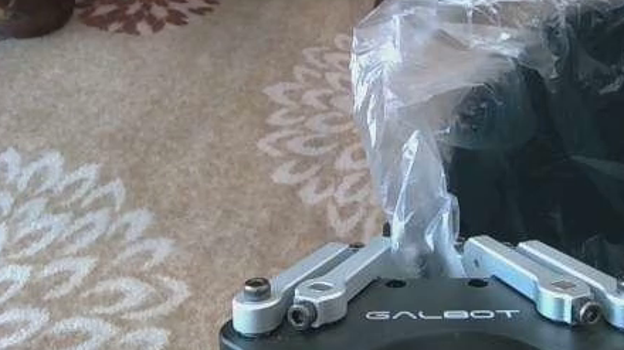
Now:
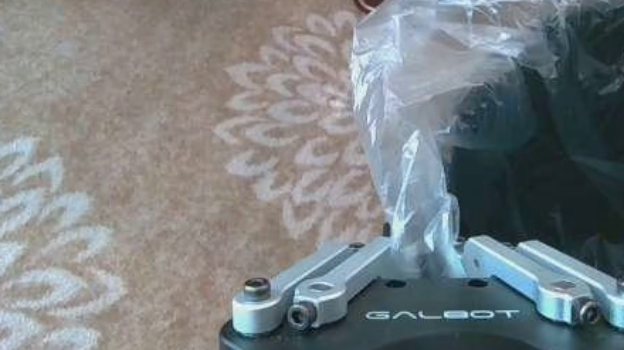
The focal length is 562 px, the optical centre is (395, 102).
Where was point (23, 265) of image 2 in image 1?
[96, 276]
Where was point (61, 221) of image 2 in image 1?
[127, 236]
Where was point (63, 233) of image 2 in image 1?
[129, 246]
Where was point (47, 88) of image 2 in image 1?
[104, 120]
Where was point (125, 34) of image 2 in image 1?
[169, 67]
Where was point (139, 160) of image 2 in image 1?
[192, 177]
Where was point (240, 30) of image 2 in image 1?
[273, 54]
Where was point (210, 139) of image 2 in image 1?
[255, 153]
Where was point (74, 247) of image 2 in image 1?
[141, 257]
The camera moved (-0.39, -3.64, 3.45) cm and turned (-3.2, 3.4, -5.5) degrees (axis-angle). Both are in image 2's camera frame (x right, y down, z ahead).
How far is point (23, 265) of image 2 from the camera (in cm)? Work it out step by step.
In image 1: (96, 276)
Lens distortion: small
Without the rotation = (96, 276) rotated by (3.2, -3.4, 5.5) degrees = (42, 216)
Parallax in y = 216 - 265 = -49 px
Pixels from centre = 216 - 102 = 114 px
Depth = (focal length * move down - pixels from centre * move ahead) / parallax = (562 * (-3.64) - 114 * 3.45) / (-49) = (-2045.68 - 393.3) / (-49) = -2438.98 / (-49) = 49.8 cm
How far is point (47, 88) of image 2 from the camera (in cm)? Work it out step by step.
In image 1: (104, 120)
Lens distortion: small
Without the rotation = (104, 120) rotated by (3.2, -3.4, 5.5) degrees = (61, 58)
Parallax in y = 58 - 88 = -30 px
Pixels from centre = 58 - 102 = -44 px
Depth = (focal length * move down - pixels from centre * move ahead) / parallax = (562 * (-3.64) - (-44) * 3.45) / (-30) = (-2045.68 - (-151.8)) / (-30) = -1893.88 / (-30) = 63.1 cm
